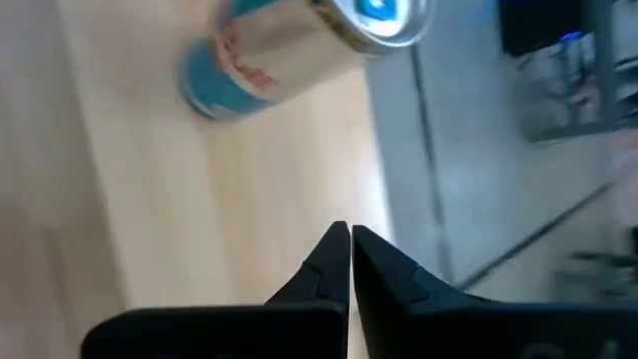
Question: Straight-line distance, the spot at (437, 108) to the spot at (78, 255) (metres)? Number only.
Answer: 1.83

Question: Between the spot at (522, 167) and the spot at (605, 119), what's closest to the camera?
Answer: spot at (605, 119)

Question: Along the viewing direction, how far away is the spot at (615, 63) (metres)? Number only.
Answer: 1.88

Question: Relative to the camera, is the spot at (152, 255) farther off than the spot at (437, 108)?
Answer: No.

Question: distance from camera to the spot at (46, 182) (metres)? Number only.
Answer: 0.19

